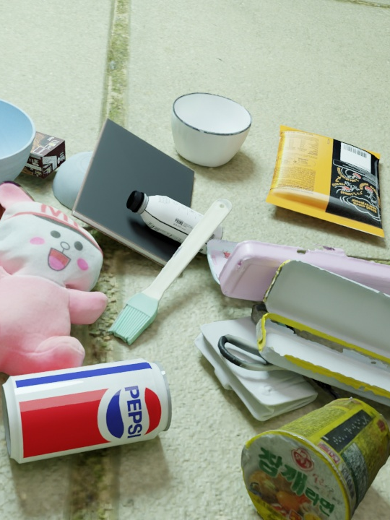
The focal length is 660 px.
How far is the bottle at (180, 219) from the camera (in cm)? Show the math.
Edge pixels: (130, 194), (219, 238)
Physical size across the line of sight ~ 11.6 cm
Apparent size = sqrt((219 - 130)**2 + (238 - 194)**2) = 99 px
Distance = focal length * physical size / apparent size = 660 * 11.6 / 99 = 77.3 cm
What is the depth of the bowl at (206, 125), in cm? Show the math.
Edge pixels: (171, 124), (251, 124)
Physical size across the line of sight ~ 11.4 cm
Apparent size = 251 - 171 = 80 px
Distance = focal length * physical size / apparent size = 660 * 11.4 / 80 = 94.0 cm
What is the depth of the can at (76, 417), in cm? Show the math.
Edge pixels: (4, 421), (171, 397)
Physical size across the line of sight ~ 14.2 cm
Apparent size = sqrt((171 - 4)**2 + (421 - 397)**2) = 169 px
Distance = focal length * physical size / apparent size = 660 * 14.2 / 169 = 55.5 cm
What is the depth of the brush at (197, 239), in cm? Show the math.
Edge pixels: (219, 199), (120, 338)
Physical size across the line of sight ~ 18.5 cm
Apparent size = sqrt((219 - 120)**2 + (338 - 199)**2) = 171 px
Distance = focal length * physical size / apparent size = 660 * 18.5 / 171 = 71.4 cm
